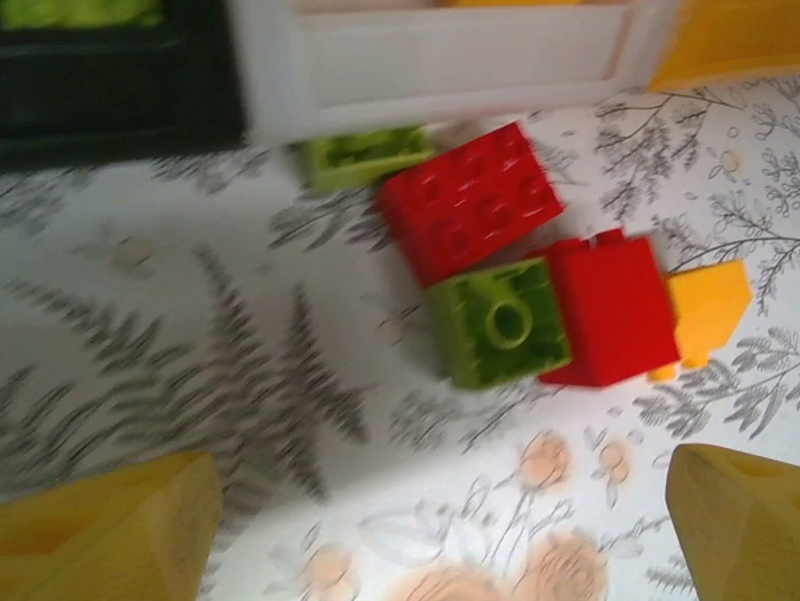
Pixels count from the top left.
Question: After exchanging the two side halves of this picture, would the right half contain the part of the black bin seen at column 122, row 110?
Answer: yes

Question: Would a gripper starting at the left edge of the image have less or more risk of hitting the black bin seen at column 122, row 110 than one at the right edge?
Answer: more

